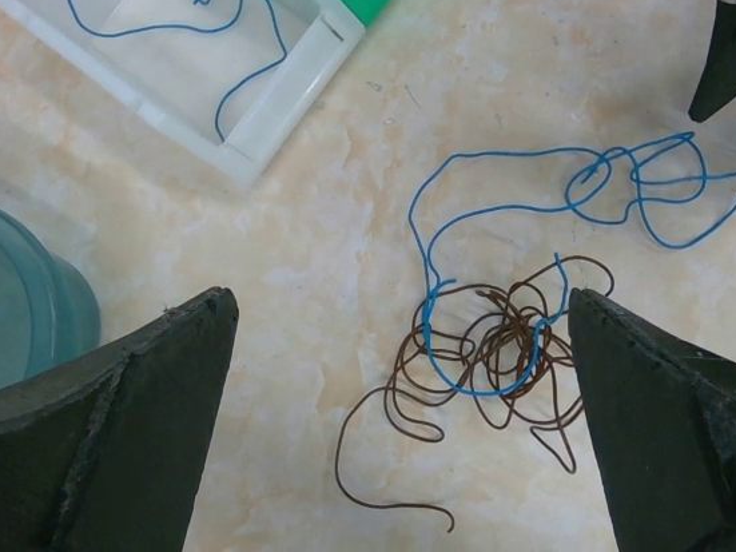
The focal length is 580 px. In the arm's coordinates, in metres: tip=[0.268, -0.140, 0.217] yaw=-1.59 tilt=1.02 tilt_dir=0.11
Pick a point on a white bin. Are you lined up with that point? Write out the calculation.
White bin: at (167, 70)
Going straight down, the gripper lands at: (467, 309)
Offset right in the image ≈ -0.198 m
Offset up in the image ≈ 0.159 m
Image right, in the arm's axes = (cos(yaw), sin(yaw)) = (cos(-1.59), sin(-1.59)) = (-0.019, -1.000)
Image up, in the arm's axes = (-sin(yaw), cos(yaw)) = (1.000, -0.019)
Move = offset right × image right + offset up × image up = -0.198 × (-0.019, -1.000) + 0.159 × (1.000, -0.019) = (0.163, 0.195) m
New position = tip + move = (0.268, -0.140) + (0.163, 0.195) = (0.431, 0.055) m
Length of the move = √(0.163² + 0.195²) = 0.254 m
Lined up (within 0.02 m)? 0.254 ≥ 0.02, so no
